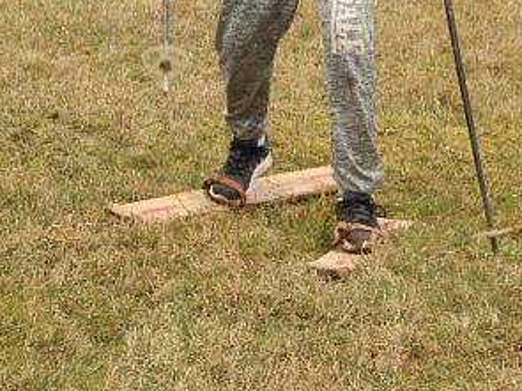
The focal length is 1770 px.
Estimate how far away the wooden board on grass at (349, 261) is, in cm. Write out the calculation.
Edges: (319, 274), (406, 220)
Actual size ≈ 29.9 cm
Apparent size = √((406 − 319)² + (274 − 220)²) = 102 px
Distance from the camera = focal length × actual size ÷ apparent size = 1770 × 29.9 ÷ 102 = 518.9 cm
